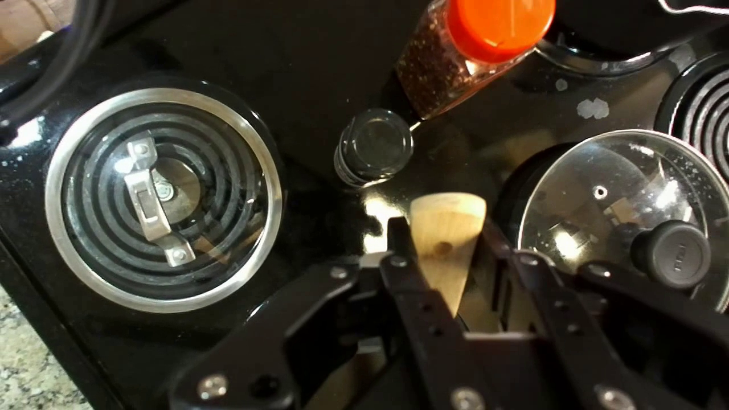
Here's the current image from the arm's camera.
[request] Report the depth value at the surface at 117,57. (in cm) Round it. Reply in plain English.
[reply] 34 centimeters or so.
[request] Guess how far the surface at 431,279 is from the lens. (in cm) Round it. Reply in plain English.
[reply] Looks like 16 centimeters.
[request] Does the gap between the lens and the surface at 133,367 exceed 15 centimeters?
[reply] yes
